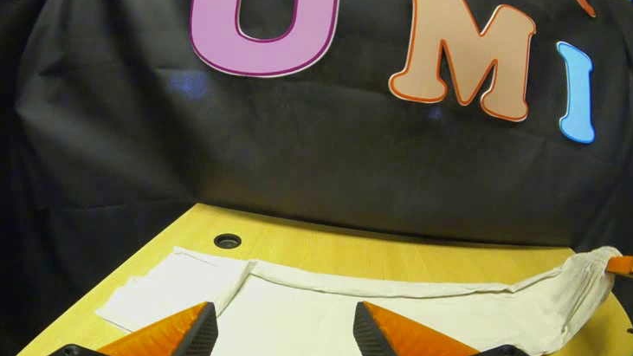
Point (476, 246) from point (87, 248), distance, in millimetres? Roughly is fine.
Answer:
approx 990mm
Which object lies further away from the lens, point (476, 246) or point (445, 313)?
Answer:
Point (476, 246) lies farther out.
Which one's further back, point (164, 105) or point (132, 275)?
Answer:
The farther one is point (164, 105).
Camera-to-point (439, 290) range, in millimetres? Roughly is fine.
Answer:
Around 403mm.
